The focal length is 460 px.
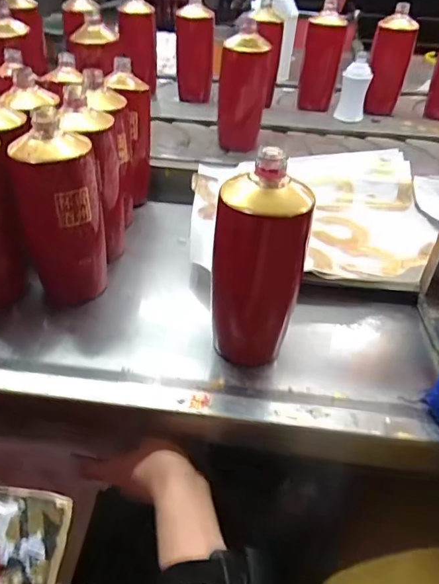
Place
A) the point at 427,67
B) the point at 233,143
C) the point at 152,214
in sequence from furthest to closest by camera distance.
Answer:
the point at 427,67 > the point at 233,143 > the point at 152,214

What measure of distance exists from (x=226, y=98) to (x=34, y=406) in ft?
2.00

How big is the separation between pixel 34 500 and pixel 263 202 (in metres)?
0.26

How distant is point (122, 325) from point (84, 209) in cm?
18.7

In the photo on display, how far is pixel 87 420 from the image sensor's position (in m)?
0.43

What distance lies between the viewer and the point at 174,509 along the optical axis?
1.163 ft

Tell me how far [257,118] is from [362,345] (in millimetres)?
519

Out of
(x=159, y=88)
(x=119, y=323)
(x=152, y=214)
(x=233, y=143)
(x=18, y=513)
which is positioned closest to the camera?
(x=18, y=513)

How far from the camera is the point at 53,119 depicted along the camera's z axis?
433 mm

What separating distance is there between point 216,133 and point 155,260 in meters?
0.38

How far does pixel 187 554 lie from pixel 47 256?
1.154 ft

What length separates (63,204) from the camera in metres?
0.44

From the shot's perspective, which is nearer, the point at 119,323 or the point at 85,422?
the point at 85,422

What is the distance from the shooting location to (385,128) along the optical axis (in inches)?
36.61

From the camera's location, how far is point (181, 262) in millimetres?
611

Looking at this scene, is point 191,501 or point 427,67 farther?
point 427,67

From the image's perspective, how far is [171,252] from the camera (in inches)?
24.37

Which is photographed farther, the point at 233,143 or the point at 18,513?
the point at 233,143

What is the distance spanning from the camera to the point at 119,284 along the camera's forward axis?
58.5 centimetres

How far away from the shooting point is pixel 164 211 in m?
0.72

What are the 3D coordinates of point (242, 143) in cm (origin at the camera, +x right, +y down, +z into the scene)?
(4.3, -28.4, 88.7)

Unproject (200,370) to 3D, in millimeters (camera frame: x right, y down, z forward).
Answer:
(-27, 106, 619)

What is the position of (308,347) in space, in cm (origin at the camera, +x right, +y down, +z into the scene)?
(9.9, 6.2, 51.5)
